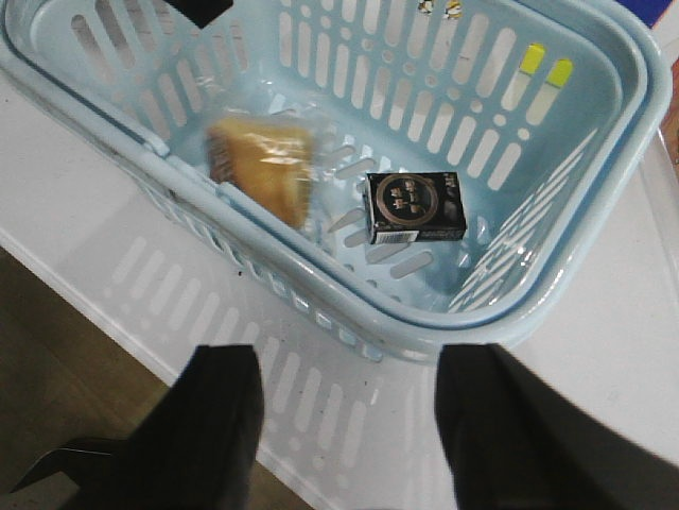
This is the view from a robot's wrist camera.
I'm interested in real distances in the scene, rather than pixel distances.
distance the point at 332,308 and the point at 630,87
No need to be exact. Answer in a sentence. The Euclidean distance from the point at 332,308 to the point at 630,87 measures 195mm.
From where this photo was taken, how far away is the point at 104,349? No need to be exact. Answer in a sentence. From where the picture was taken, the point at 104,349 is about 1121mm away.
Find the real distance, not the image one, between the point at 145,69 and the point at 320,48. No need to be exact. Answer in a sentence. The estimated distance from the point at 320,48 to the point at 145,69 is 137mm.
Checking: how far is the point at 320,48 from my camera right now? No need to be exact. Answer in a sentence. Along the camera's viewing axis, the point at 320,48 is 423mm out.
